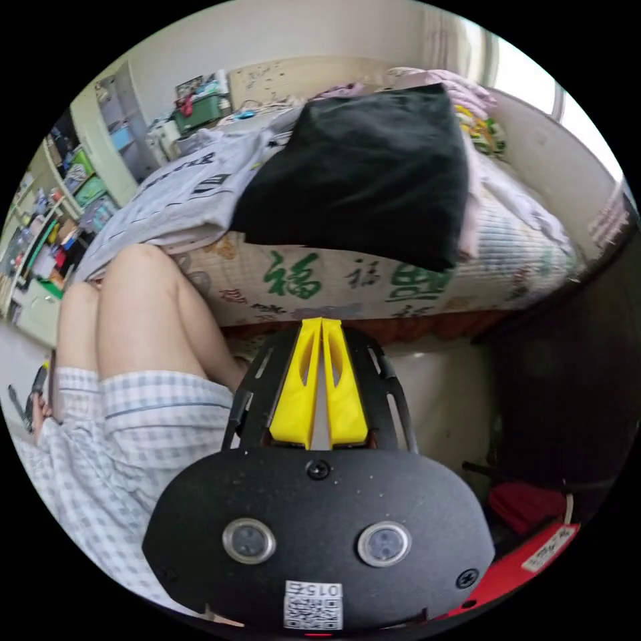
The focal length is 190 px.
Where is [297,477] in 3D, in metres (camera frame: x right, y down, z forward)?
(-0.007, 0.042, 0.042)

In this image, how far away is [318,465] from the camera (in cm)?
4.6

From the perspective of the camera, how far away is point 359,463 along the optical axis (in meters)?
0.045

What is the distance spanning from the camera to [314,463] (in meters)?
0.046

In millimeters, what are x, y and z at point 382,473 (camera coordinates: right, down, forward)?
(17, 42, 41)

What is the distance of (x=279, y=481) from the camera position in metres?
0.040

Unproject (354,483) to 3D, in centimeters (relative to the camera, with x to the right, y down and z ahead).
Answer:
(0.9, 4.3, 4.0)

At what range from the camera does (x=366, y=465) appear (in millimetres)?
44

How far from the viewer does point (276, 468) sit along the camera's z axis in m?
0.044

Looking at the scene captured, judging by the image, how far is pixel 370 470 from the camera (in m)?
0.043

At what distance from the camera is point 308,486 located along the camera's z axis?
0.039 meters

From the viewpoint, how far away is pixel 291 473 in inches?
1.68
